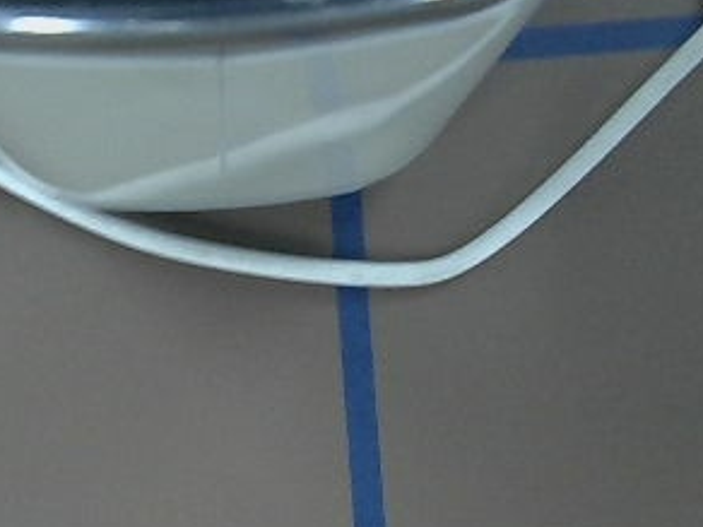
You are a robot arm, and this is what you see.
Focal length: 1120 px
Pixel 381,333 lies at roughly 376mm from the camera.
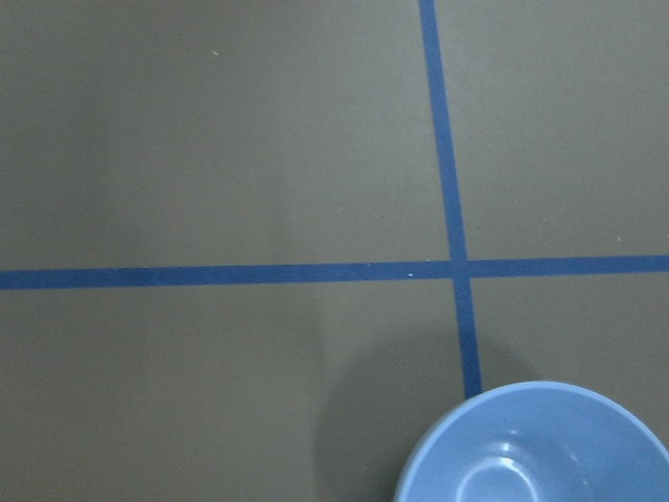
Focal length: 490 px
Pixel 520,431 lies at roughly 262mm from the camera.
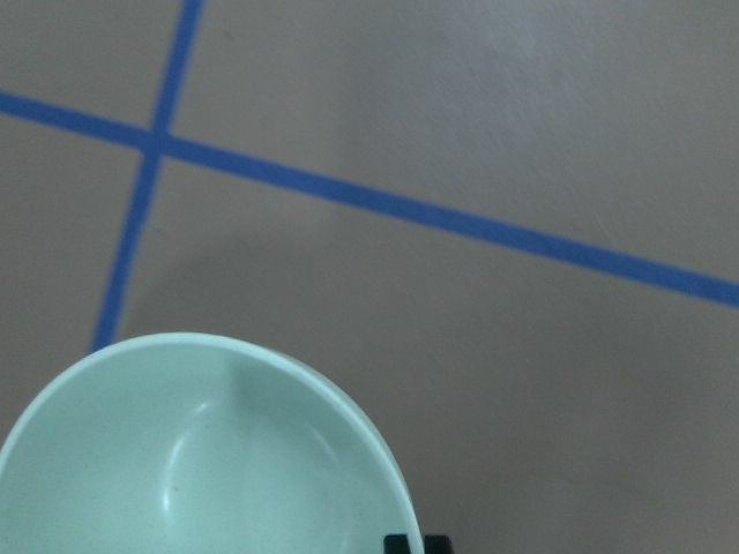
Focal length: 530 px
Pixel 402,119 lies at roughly 253mm from the camera.
